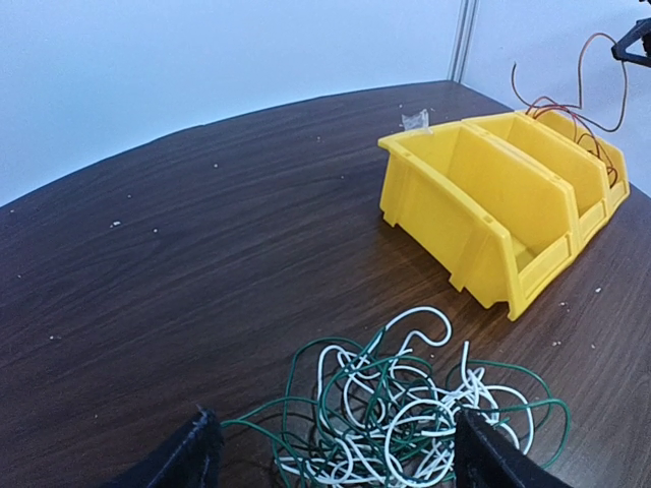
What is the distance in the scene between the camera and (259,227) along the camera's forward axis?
316mm

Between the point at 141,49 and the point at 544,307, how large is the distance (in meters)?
0.574

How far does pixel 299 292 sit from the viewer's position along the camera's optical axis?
0.266 m

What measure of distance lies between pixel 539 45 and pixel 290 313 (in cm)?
73.6

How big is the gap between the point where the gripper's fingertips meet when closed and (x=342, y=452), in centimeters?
10.2

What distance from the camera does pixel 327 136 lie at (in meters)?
0.451

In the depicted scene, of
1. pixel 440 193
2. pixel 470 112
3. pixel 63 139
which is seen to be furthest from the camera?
pixel 470 112

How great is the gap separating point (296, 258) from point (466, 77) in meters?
0.732

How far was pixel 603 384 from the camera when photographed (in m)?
0.206

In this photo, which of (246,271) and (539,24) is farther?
(539,24)

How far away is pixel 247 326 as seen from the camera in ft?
0.792

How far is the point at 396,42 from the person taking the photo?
600 millimetres

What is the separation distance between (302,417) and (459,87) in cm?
74.6

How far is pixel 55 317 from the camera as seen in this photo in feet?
0.745

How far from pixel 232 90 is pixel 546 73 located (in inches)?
24.81

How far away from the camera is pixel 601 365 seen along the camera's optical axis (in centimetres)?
21.9

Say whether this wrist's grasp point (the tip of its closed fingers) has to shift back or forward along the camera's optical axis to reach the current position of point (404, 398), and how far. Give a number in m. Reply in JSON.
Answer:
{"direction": "forward", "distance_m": 0.105}

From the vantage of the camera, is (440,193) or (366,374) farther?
(440,193)

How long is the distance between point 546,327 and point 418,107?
450 millimetres

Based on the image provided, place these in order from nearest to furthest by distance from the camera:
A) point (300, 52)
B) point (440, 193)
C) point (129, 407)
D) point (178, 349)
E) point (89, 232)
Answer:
point (129, 407) → point (178, 349) → point (440, 193) → point (89, 232) → point (300, 52)

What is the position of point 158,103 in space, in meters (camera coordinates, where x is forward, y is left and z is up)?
(0.435, 0.263, 0.227)

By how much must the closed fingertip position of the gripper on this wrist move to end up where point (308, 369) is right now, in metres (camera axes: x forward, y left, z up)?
(0.127, 0.018, -0.024)

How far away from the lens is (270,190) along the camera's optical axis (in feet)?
1.173

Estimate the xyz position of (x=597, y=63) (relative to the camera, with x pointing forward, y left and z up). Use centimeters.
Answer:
(45.7, -51.2, 37.0)

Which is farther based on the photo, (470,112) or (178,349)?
(470,112)

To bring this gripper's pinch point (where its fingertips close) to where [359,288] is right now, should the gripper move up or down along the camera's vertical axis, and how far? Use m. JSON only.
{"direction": "up", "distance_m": 0.026}

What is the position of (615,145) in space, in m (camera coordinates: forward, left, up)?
(0.493, -0.555, 0.213)
